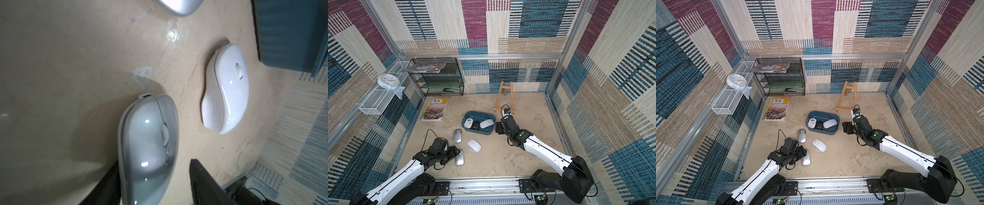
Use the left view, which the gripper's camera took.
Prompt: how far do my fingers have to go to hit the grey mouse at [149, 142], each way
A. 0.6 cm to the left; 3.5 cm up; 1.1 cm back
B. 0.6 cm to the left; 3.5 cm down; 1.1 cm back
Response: A.

